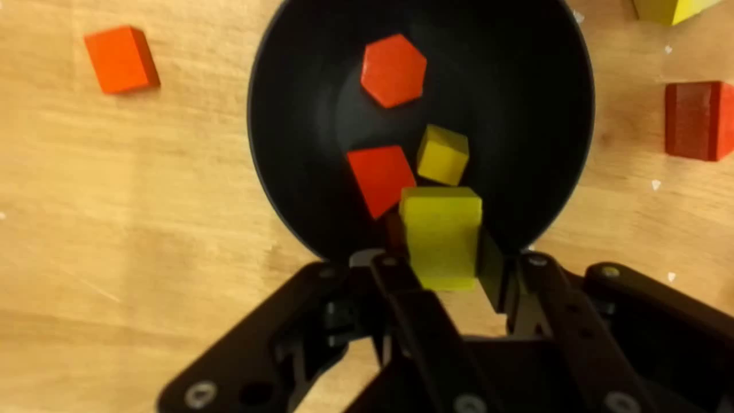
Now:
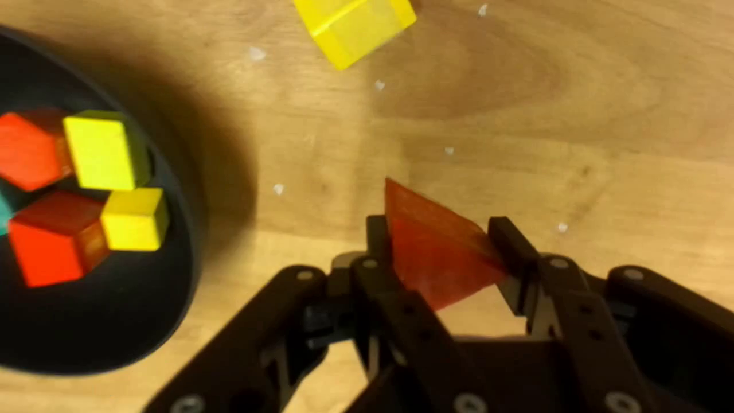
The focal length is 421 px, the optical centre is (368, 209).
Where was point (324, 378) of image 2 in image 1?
hidden
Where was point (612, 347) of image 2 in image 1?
on the gripper
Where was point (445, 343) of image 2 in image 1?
on the gripper
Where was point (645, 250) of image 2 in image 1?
out of view
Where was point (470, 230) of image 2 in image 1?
moved
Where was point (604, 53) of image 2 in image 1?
out of view
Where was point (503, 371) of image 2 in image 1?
on the gripper
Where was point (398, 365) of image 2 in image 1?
on the gripper
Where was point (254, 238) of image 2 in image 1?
hidden
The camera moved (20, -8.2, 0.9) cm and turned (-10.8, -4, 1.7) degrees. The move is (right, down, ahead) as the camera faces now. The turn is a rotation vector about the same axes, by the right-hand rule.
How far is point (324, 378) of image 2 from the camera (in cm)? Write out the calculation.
In image 1: hidden, so can't triangulate
Estimated depth ≈ 30.7 cm
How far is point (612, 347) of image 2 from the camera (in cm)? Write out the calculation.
In image 1: it moves with the camera, so can't triangulate
Estimated depth ≈ 8.3 cm
